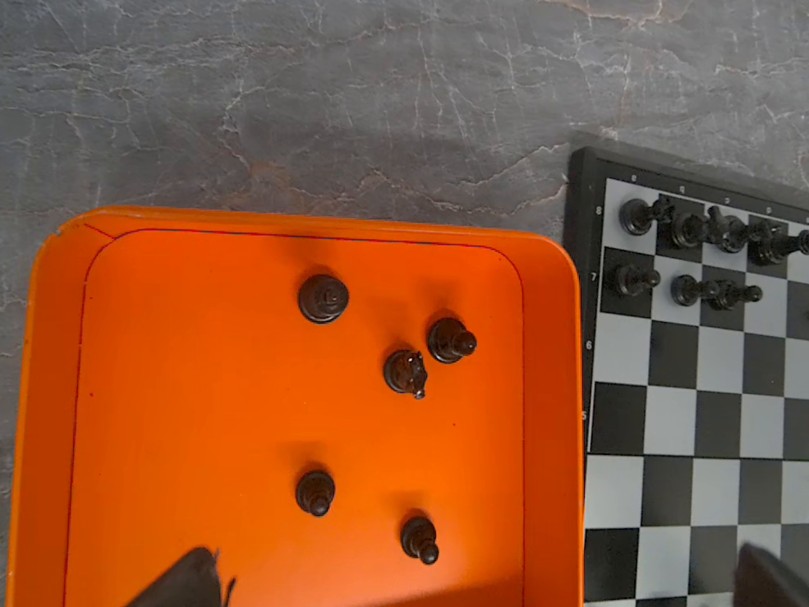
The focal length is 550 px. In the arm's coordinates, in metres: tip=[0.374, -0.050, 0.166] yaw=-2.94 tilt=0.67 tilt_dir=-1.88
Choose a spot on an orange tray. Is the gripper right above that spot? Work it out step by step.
Orange tray: pixel (192, 395)
Where the gripper would land: (343, 425)
Error right in the image ~ -0.059 m
Error up in the image ~ 0.015 m
Image right, in the arm's axes = (cos(yaw), sin(yaw)) = (cos(-2.94), sin(-2.94)) = (-0.980, -0.200)
Image up, in the arm's axes = (-sin(yaw), cos(yaw)) = (0.200, -0.980)
Move = error right * image right + error up * image up = -0.059 * (-0.980, -0.200) + 0.015 * (0.200, -0.980) = (0.061, -0.003) m
Target = tip + move = (0.374, -0.050) + (0.061, -0.003) = (0.435, -0.053) m
Distance to move = sqrt(0.061**2 + (-0.003)**2) = 0.061 m
Lined up (within 0.02 m)? 0.061 >= 0.02, so no
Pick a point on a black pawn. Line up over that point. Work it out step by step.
Black pawn: pixel (416, 539)
Where the gripper would land: (343, 425)
Error right in the image ~ 0.031 m
Error up in the image ~ -0.045 m
Image right, in the arm's axes = (cos(yaw), sin(yaw)) = (cos(-2.94), sin(-2.94)) = (-0.980, -0.200)
Image up, in the arm's axes = (-sin(yaw), cos(yaw)) = (0.200, -0.980)
Move = error right * image right + error up * image up = 0.031 * (-0.980, -0.200) + (-0.045) * (0.200, -0.980) = (-0.039, 0.038) m
Target = tip + move = (0.374, -0.050) + (-0.039, 0.038) = (0.335, -0.012) m
Distance to move = sqrt((-0.039)**2 + 0.038**2) = 0.054 m
Already lined up (within 0.02 m)? 0.054 >= 0.02, so no
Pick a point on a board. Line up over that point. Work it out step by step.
Board: pixel (756, 416)
Where the gripper would land: (343, 425)
Error right in the image ~ 0.223 m
Error up in the image ~ -0.007 m
Image right, in the arm's axes = (cos(yaw), sin(yaw)) = (cos(-2.94), sin(-2.94)) = (-0.980, -0.200)
Image up, in the arm's axes = (-sin(yaw), cos(yaw)) = (0.200, -0.980)
Move = error right * image right + error up * image up = 0.223 * (-0.980, -0.200) + (-0.007) * (0.200, -0.980) = (-0.220, -0.038) m
Target = tip + move = (0.374, -0.050) + (-0.220, -0.038) = (0.154, -0.088) m
Distance to move = sqrt((-0.220)**2 + (-0.038)**2) = 0.223 m
Already lined up (within 0.02 m)? 0.223 >= 0.02, so no
